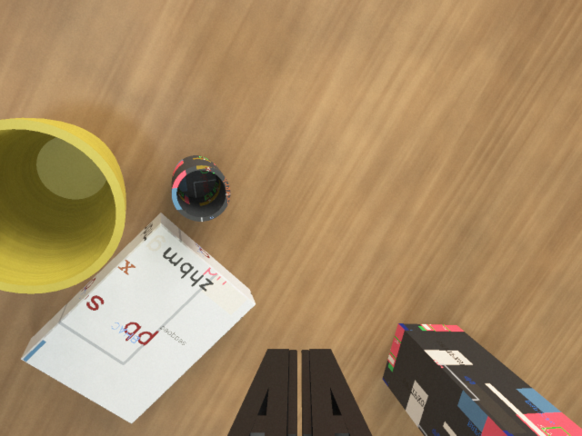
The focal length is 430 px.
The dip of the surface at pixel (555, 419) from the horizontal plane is 90°.
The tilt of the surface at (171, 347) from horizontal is 0°.
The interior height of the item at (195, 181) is 4 centimetres.
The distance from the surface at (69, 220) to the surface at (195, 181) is 7 centimetres.
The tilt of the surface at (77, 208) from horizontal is 78°.
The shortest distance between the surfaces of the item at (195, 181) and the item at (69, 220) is 2 centimetres.
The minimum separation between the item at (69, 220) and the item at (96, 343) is 3 centimetres.
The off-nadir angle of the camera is 24°.
